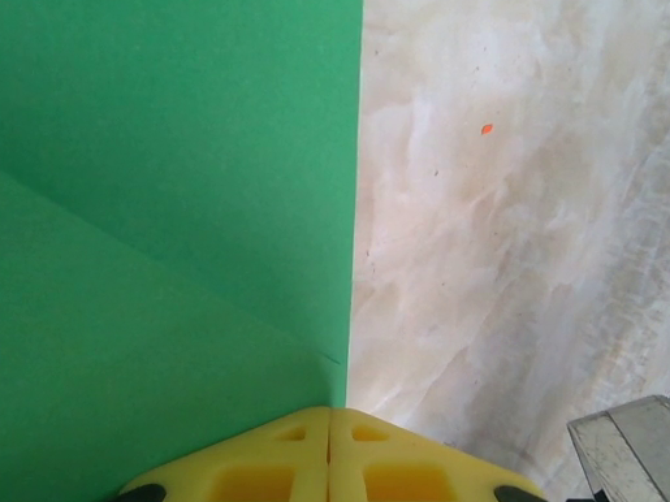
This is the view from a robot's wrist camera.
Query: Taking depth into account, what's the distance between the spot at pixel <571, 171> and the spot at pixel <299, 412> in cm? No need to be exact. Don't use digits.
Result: Eleven centimetres
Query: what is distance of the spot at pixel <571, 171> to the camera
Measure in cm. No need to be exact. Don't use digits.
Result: Fifteen centimetres
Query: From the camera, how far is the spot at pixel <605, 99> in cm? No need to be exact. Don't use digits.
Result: Fifteen centimetres
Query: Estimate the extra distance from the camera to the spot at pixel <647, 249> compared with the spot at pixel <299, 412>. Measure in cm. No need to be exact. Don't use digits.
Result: Sixteen centimetres
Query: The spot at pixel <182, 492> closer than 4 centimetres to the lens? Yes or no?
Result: No
